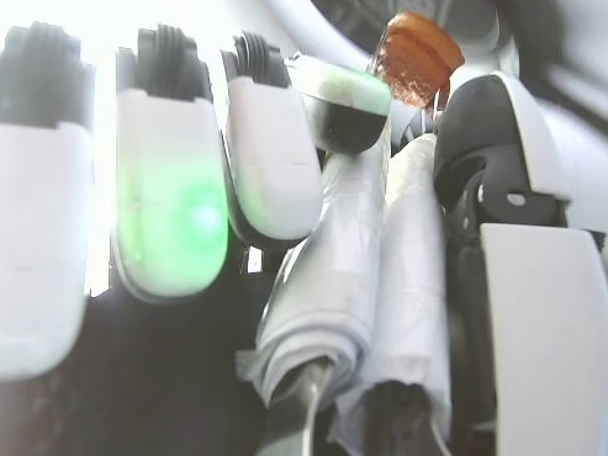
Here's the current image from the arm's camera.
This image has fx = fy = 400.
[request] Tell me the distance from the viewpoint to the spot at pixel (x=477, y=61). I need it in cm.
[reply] Around 24.9cm.
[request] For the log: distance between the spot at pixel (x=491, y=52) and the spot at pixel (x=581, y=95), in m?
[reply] They're about 0.055m apart.
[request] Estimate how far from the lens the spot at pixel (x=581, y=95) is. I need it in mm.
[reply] Somewhere near 219mm.
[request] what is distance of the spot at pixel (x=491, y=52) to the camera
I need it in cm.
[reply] 23.4cm.
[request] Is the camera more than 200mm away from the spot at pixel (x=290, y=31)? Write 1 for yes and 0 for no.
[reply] 1
